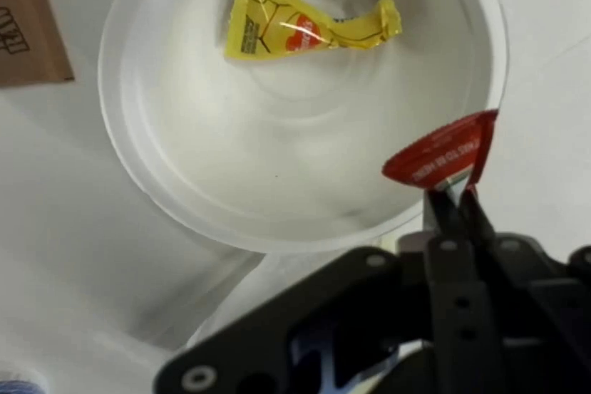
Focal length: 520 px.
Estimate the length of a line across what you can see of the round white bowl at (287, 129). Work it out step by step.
Actual size ≈ 14.9 cm
Opposite edges: (98, 75), (505, 75)
Size in the image = 505 - 98 = 407 px
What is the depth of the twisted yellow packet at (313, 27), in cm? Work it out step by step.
Actual size ≈ 6.7 cm
Opposite edges: (230, 14), (386, 40)
Size in the image = sqrt((386 - 230)^2 + (40 - 14)^2) = 158 px
Distance from the camera = focal length * actual size / size in the image = 520 * 6.7 / 158 = 22.1 cm
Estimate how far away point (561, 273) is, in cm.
11.4
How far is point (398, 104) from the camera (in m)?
0.260
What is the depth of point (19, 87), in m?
0.223
